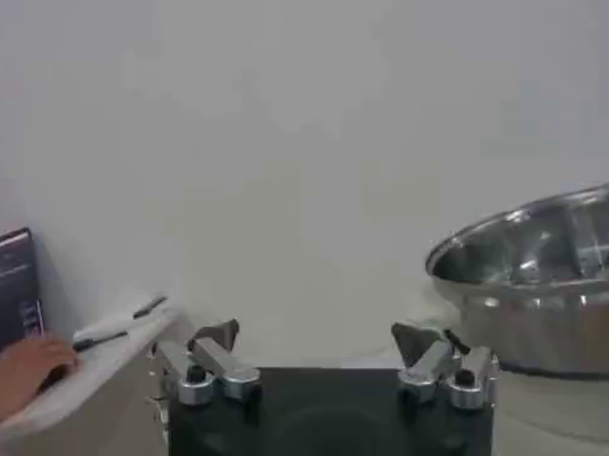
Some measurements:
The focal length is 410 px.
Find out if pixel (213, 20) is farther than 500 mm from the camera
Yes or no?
yes
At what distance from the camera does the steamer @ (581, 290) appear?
272 mm
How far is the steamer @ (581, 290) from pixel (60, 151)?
873 mm
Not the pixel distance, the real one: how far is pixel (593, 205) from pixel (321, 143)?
409 mm
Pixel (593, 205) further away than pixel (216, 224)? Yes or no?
no
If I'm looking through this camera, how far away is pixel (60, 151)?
800 mm
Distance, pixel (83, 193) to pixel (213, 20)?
420 mm
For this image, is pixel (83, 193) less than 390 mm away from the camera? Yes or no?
no
